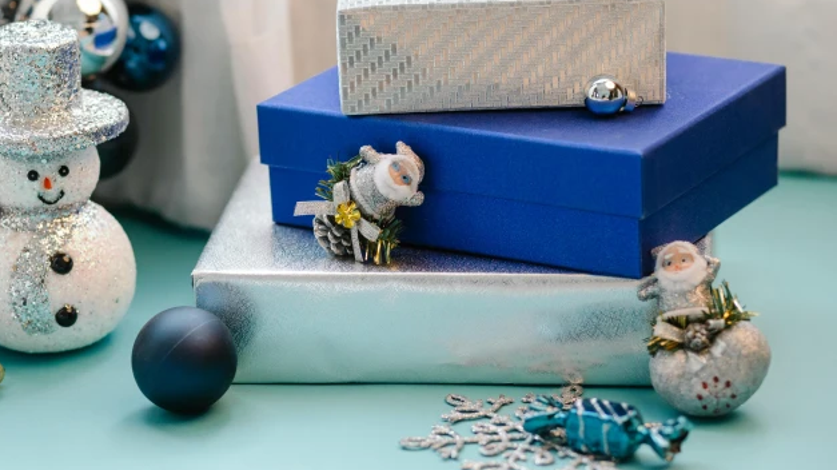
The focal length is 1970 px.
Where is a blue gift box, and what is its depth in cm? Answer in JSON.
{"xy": [554, 166], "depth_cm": 107.1}
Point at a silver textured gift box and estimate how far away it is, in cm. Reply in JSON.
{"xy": [409, 311], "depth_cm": 109.1}
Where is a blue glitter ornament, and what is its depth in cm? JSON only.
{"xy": [609, 429], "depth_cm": 100.3}
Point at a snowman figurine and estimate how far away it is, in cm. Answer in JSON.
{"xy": [43, 196], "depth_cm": 113.4}
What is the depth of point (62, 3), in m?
1.246
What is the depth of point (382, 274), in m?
1.090
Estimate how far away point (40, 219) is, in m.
1.147
